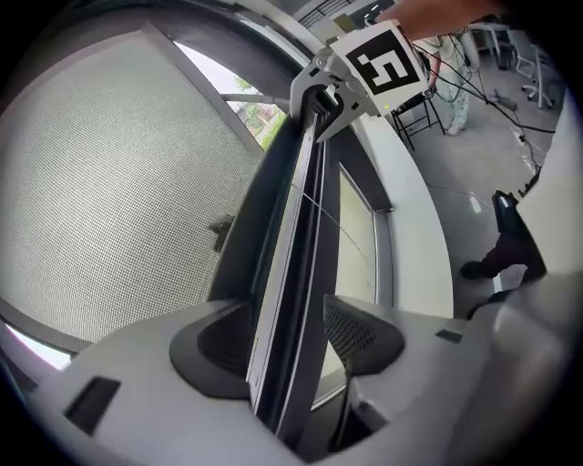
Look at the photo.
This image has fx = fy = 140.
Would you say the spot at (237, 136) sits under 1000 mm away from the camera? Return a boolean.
True
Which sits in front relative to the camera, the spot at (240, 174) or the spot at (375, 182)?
spot at (240, 174)
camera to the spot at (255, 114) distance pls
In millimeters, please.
413
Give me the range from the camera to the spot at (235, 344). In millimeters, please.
64
